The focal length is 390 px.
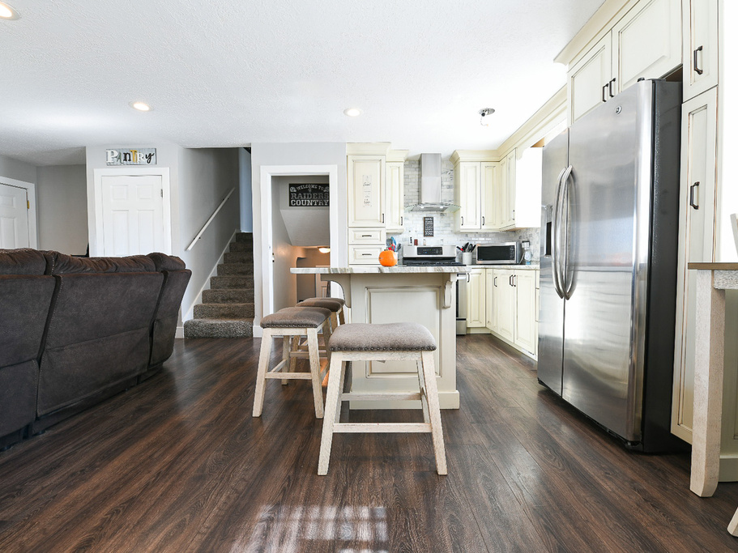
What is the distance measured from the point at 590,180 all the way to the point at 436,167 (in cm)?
327

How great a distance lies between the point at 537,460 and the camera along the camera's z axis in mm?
1664

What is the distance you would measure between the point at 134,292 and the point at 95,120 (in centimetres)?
263

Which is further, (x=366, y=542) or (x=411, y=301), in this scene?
(x=411, y=301)

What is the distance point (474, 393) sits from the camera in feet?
8.33

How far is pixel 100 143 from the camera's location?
4.73 metres

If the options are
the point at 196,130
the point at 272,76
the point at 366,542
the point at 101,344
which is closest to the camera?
the point at 366,542

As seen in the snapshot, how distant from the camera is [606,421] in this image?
1.88 meters

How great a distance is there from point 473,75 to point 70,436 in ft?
11.2

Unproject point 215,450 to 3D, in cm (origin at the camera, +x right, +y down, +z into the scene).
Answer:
(-69, 78, 177)

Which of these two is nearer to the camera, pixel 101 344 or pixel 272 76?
pixel 101 344

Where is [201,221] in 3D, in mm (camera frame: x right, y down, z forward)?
(-2295, -755, 5405)

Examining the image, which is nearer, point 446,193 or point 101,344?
point 101,344

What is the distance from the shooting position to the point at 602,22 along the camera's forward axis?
7.37ft

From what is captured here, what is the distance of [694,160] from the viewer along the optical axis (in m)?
1.59

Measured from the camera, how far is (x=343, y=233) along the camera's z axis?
480cm

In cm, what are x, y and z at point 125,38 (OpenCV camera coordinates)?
(-155, -152, 251)

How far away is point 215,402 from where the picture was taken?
2406 millimetres

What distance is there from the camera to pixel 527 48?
2.63 meters

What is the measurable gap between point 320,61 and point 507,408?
2.62 meters

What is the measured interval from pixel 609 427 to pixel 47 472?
2.43 meters

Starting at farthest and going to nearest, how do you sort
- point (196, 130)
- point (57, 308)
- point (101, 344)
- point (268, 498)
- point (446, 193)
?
point (446, 193), point (196, 130), point (101, 344), point (57, 308), point (268, 498)

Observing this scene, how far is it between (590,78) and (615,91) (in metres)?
0.32
